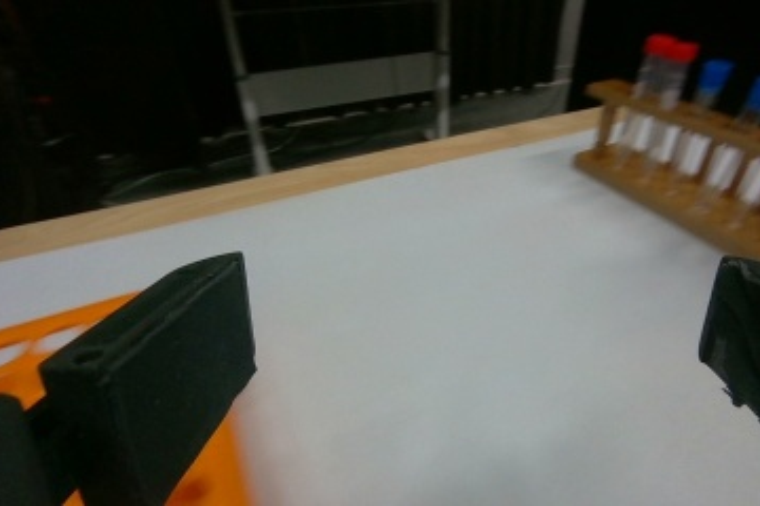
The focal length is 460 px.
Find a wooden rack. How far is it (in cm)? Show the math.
Location: (754, 235)
Edge pixels: (707, 238), (742, 134)
Apparent size = sqrt((742 - 707)**2 + (238 - 134)**2) = 110 px
Physical size ~ 8.2 cm
Distance = focal length * physical size / apparent size = 460 * 8.2 / 110 = 34.3 cm
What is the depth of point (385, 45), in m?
1.992
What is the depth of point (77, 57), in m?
1.504
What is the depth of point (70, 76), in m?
1.569
